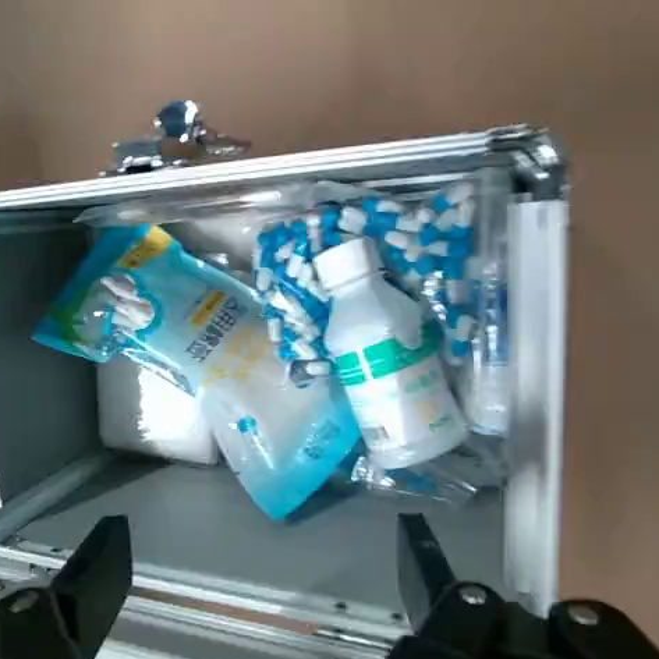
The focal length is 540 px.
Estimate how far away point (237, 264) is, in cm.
29.1
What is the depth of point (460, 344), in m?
0.228
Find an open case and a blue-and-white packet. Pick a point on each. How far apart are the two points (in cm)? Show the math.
Open case: pixel (17, 375), depth ~ 26.7 cm
Blue-and-white packet: pixel (216, 335), depth ~ 26.8 cm
Difference in the image plane ~ 10.2 cm
Depth difference = 26.8 - 26.7 = 0.1 cm
Straight-line distance = sqrt(difference in the image plane**2 + depth difference**2) = sqrt(10.2**2 + 0.1**2) = 10.2 cm
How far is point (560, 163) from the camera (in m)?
0.131
